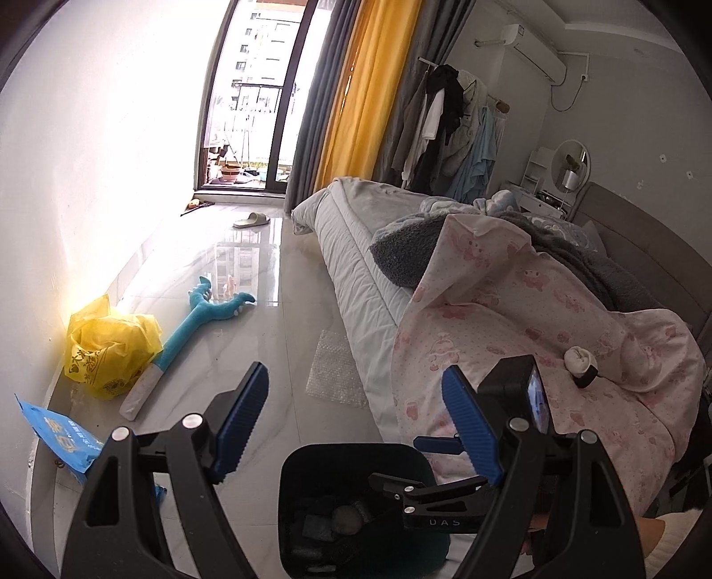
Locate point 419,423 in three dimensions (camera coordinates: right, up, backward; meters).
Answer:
(0.098, -0.190, -0.367)

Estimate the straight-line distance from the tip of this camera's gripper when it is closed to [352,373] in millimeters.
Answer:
728

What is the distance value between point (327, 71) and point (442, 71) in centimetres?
78.1

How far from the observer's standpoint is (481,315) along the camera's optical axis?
42.7 centimetres

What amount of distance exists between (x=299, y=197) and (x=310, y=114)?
23.15 inches

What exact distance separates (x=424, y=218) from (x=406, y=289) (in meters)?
0.136

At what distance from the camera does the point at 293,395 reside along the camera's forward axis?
71.7 centimetres

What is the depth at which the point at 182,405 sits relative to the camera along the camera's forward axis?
58.1 cm

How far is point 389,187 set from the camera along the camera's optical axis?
1168 millimetres

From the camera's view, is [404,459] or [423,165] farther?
[423,165]

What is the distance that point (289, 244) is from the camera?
1479 mm

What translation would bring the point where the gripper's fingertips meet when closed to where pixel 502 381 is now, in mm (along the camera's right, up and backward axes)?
(87, -16, -7)

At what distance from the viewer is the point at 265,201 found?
1931mm

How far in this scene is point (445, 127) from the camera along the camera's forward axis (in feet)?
5.067

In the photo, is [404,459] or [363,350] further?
[363,350]

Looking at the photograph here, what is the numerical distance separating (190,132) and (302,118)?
0.793m

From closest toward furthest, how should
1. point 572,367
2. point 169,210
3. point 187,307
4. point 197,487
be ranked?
point 197,487 < point 572,367 < point 187,307 < point 169,210

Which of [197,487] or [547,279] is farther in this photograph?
[547,279]

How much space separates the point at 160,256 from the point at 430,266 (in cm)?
128.2

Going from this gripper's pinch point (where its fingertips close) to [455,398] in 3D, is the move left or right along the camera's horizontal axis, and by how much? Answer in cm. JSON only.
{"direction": "right", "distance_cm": 4.2}

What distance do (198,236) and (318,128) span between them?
1.016 metres

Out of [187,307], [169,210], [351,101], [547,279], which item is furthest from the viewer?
[351,101]

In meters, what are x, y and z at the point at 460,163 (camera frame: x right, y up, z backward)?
(0.854, 1.056, -1.891)

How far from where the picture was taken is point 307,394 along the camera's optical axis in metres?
0.729

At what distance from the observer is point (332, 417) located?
0.683 m

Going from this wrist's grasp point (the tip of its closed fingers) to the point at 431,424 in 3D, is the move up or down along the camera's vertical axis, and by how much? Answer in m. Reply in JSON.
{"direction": "down", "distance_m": 0.146}

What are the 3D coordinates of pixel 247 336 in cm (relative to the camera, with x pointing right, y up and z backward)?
(-35.3, -13.8, -85.5)
